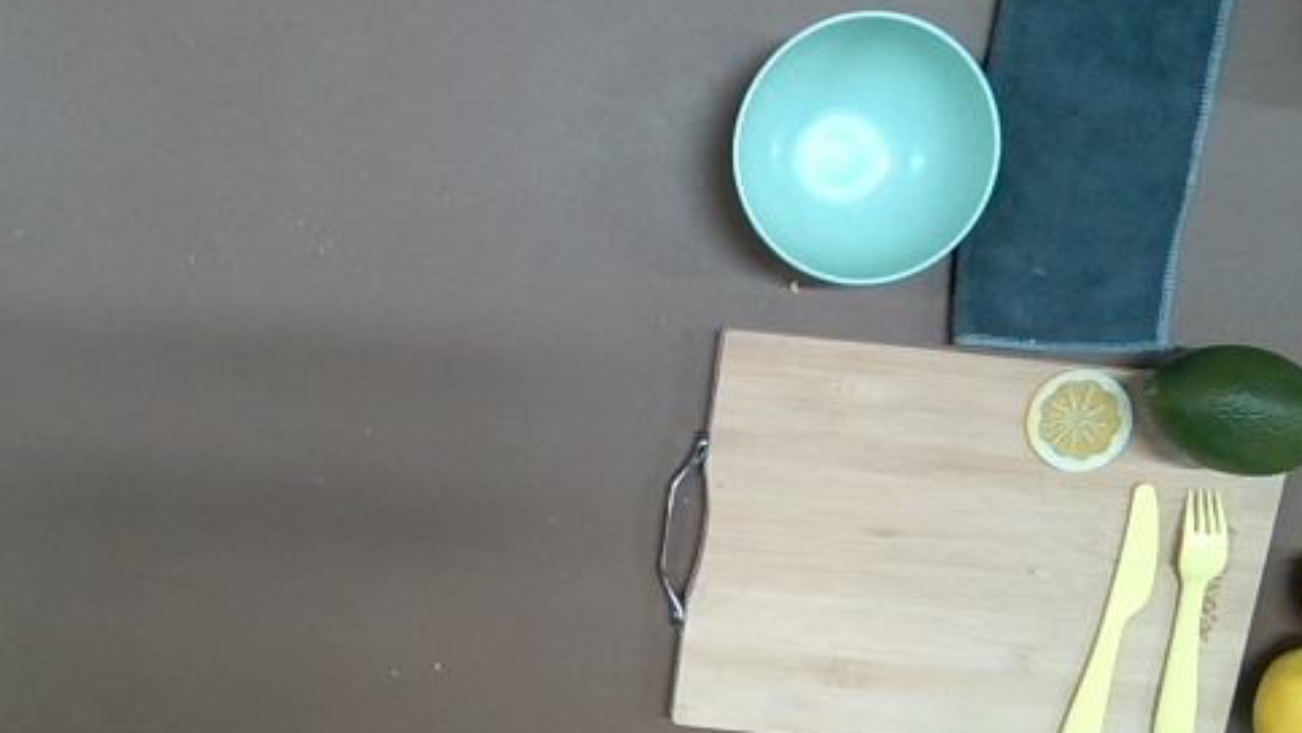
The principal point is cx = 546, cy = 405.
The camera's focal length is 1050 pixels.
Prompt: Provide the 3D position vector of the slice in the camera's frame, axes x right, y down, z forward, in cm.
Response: (30.0, 0.5, 57.9)

